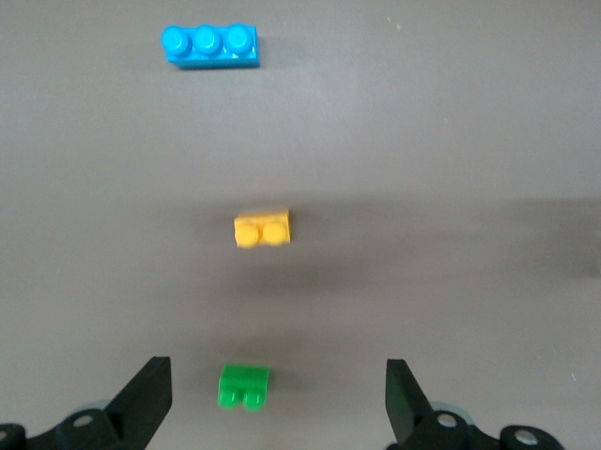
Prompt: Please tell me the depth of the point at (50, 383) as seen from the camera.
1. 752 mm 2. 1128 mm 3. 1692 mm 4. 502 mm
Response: 4

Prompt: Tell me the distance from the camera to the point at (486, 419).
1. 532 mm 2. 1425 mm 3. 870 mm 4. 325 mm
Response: 1

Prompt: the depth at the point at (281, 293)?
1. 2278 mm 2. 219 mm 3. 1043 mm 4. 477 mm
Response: 4

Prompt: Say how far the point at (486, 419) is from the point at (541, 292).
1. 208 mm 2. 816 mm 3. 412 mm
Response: 1

